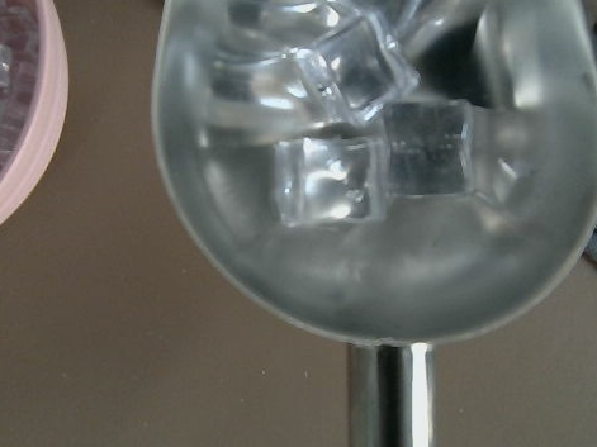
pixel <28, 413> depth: 0.32 m
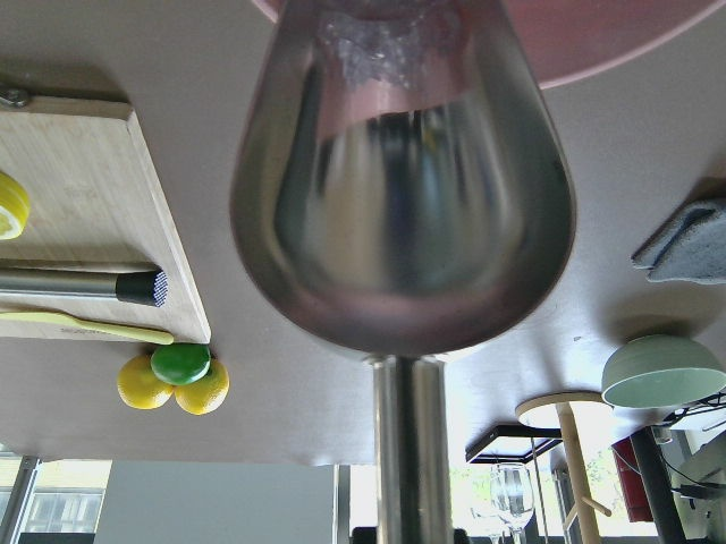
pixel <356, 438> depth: 0.99 m
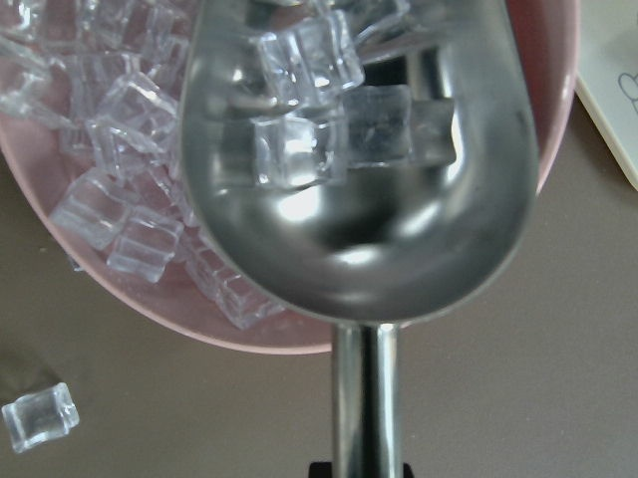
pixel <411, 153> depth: 0.12 m
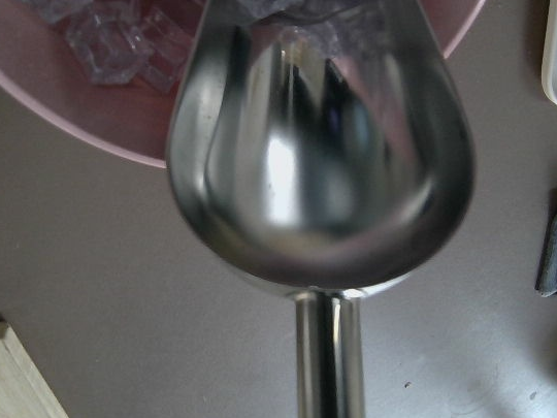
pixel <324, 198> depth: 0.12 m
